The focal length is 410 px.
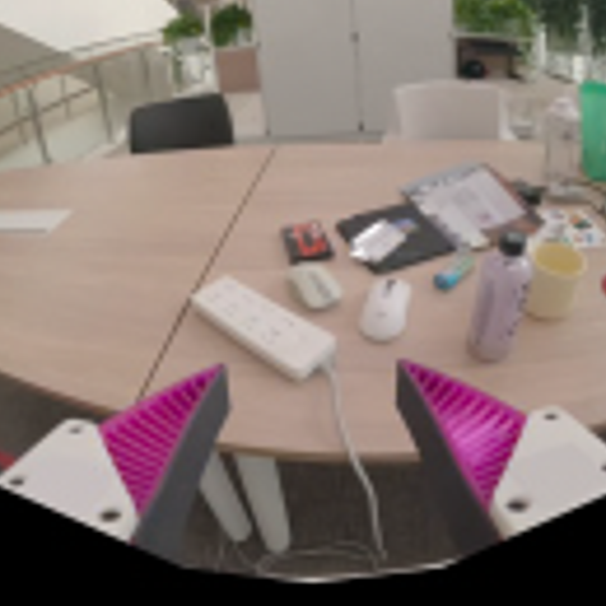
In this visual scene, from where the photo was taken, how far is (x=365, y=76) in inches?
112.28

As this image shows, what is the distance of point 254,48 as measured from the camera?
283.2 cm

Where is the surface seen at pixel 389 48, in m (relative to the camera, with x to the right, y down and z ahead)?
(0.682, -1.953, 2.682)

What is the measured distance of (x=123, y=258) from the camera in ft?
2.572

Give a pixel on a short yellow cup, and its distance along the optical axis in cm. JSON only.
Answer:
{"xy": [557, 277], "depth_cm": 48.0}

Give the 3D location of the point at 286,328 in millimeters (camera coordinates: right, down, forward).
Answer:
(-22, 36, 553)

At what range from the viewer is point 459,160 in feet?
3.374

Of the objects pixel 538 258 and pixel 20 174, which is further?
pixel 20 174

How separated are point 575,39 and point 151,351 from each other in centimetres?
485.7

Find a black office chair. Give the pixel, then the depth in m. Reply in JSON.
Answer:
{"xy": [184, 123], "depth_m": 1.584}

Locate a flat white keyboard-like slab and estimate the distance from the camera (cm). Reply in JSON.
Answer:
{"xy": [263, 323], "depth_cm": 56.5}

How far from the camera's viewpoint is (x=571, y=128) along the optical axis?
29.12 inches

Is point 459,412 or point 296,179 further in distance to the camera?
point 296,179

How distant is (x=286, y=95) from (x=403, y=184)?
2.533 metres

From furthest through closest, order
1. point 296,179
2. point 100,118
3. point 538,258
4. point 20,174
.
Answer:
point 100,118, point 20,174, point 296,179, point 538,258

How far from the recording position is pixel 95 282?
725mm

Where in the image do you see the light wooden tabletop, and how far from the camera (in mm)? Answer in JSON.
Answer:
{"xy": [72, 263], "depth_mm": 785}

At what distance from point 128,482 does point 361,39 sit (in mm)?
3334

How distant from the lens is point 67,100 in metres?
3.274

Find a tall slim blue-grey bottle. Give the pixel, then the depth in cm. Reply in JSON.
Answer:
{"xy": [501, 300], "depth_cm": 43.7}

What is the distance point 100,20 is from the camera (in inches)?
128.52

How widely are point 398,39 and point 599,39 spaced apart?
2285 mm
